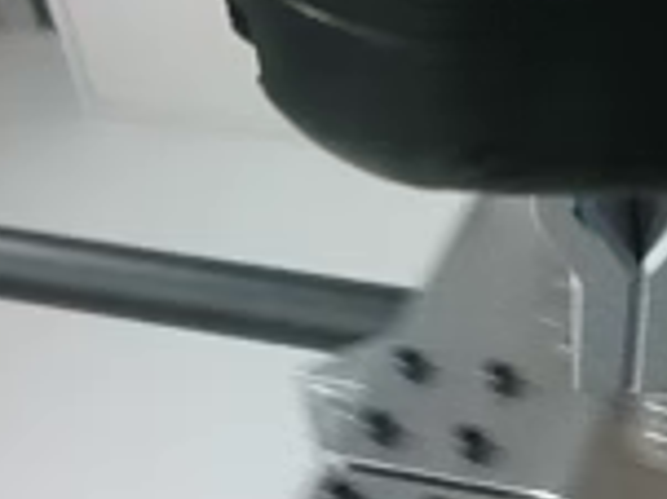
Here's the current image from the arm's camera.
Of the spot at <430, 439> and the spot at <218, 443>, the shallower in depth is the spot at <430, 439>.
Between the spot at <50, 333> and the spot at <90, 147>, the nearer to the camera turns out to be the spot at <50, 333>.
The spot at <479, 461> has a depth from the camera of 0.40 m.
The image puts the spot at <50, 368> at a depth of 1.60 m.
